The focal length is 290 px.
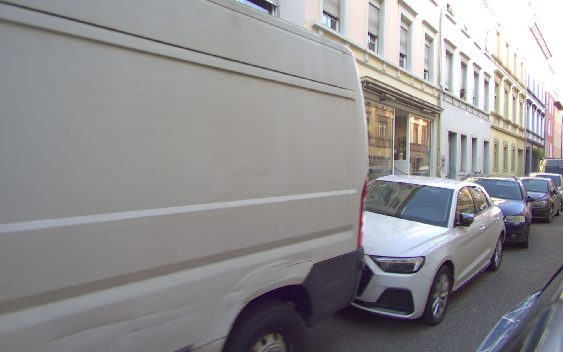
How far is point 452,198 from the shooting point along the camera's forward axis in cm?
369

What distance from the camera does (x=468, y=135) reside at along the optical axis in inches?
618

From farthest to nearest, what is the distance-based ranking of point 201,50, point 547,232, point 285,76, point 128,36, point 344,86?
point 547,232
point 344,86
point 285,76
point 201,50
point 128,36

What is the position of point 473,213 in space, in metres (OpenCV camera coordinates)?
(2.61, 0.52, 3.88)

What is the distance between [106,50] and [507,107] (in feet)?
91.8

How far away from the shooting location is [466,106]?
51.0ft

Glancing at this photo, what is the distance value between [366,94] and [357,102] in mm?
279

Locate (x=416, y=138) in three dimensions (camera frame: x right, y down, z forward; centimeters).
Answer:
(658, -157, 1380)

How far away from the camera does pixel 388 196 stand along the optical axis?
13.3 ft

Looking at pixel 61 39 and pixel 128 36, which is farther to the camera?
pixel 128 36

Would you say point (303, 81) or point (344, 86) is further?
point (344, 86)

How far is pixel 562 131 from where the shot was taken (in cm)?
4154

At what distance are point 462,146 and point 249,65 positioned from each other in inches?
694

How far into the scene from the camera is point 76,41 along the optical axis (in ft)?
3.45

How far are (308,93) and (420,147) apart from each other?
1342 cm

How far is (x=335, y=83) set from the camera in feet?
5.74

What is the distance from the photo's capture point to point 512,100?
22282mm

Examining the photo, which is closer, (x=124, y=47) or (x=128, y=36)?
(x=128, y=36)

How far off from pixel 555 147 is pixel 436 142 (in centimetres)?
3953

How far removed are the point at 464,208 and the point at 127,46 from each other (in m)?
3.96

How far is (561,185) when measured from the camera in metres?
11.3

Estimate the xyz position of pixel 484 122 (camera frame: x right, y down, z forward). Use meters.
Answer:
(12.46, -2.89, 17.55)

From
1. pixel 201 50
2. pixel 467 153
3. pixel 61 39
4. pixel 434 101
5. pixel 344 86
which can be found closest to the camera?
pixel 61 39
